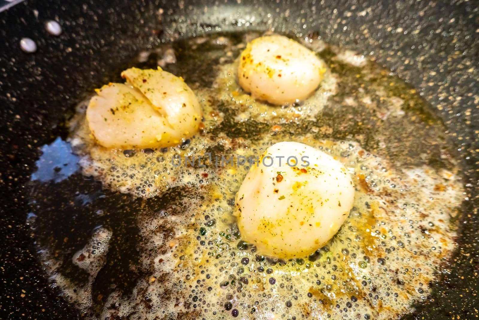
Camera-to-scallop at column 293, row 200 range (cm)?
12.1 centimeters

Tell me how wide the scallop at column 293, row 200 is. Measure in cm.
4.2 centimeters

